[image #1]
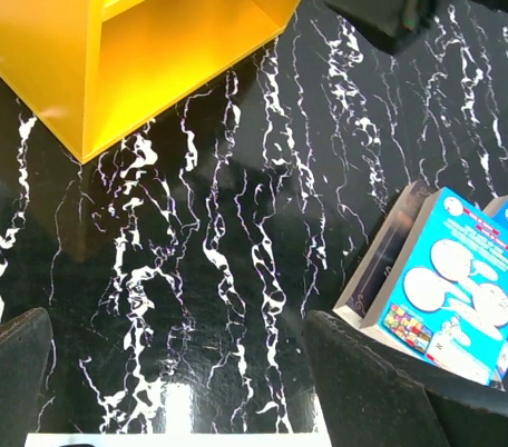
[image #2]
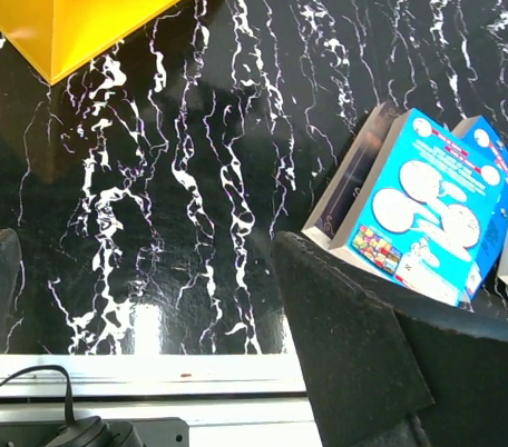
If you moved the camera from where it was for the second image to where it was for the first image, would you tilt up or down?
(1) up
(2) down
(1)
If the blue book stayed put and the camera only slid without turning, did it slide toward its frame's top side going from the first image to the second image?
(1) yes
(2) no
(2)
